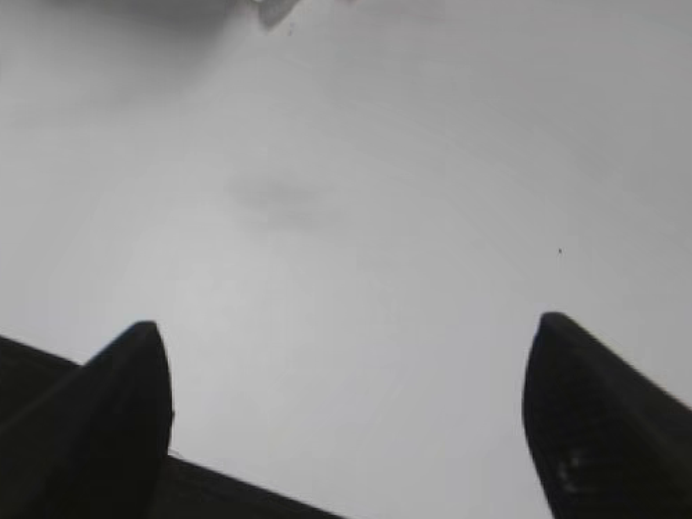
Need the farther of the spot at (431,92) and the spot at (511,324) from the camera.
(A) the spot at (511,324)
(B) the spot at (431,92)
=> (B) the spot at (431,92)
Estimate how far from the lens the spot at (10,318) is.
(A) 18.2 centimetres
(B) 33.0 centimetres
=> (B) 33.0 centimetres
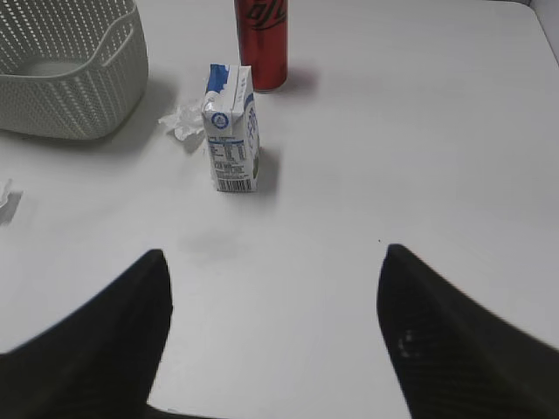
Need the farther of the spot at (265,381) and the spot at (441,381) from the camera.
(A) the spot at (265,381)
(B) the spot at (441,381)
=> (A) the spot at (265,381)
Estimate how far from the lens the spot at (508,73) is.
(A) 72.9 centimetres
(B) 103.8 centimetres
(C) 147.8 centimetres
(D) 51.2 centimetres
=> (D) 51.2 centimetres
